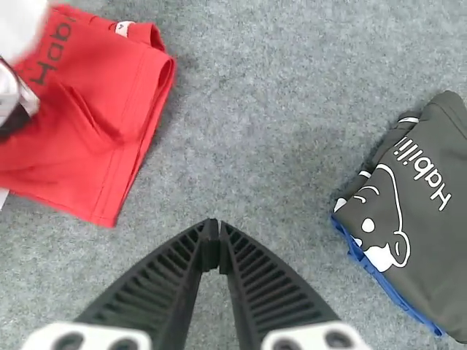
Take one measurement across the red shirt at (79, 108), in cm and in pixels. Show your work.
True span ≈ 14.8 cm
Opposite edges: (44, 203), (112, 21)
Span in pixels = √((112 - 44)² + (203 - 21)²) = 194 px
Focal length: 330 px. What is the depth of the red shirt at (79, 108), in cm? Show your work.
Distance = focal length × true span / span in pixels = 330 × 14.8 / 194 = 25.2 cm
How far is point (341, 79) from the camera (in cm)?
31.5
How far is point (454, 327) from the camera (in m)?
0.262
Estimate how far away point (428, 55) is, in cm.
33.7
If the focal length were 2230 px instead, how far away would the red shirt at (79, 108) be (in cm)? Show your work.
Distance = focal length × true span / span in pixels = 2230 × 14.8 / 194 = 170.1 cm
